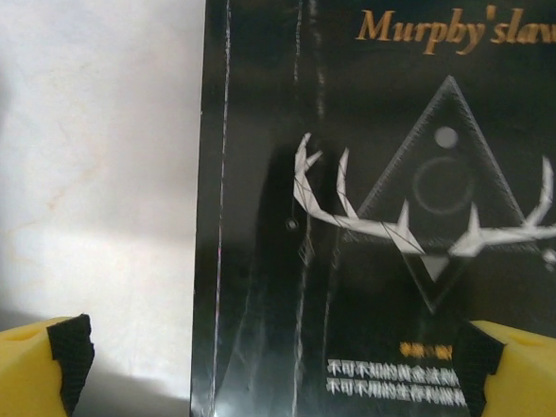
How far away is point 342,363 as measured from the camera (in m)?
0.12

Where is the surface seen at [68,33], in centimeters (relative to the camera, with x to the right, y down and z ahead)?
(-7.3, -6.1, 12.6)

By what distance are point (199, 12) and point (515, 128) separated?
0.11 m

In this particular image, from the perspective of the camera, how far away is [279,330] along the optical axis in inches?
4.63

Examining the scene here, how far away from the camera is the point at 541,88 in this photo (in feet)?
0.36

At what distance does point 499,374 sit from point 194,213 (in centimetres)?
9.6

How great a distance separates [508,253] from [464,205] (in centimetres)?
1.9

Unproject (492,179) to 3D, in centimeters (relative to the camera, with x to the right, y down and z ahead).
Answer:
(6.3, -0.9, 11.1)

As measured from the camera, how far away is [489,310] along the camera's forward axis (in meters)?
0.11

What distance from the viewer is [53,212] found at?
0.13 meters

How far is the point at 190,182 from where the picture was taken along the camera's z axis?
0.13 m

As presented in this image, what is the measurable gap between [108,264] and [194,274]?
3.1 cm

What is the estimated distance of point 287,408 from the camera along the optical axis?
11.9cm

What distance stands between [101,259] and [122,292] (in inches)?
0.55

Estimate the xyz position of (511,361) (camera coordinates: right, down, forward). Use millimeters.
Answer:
(46, 30, 74)

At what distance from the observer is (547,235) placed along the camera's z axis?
0.365 feet

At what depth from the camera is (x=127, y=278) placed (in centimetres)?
13.0
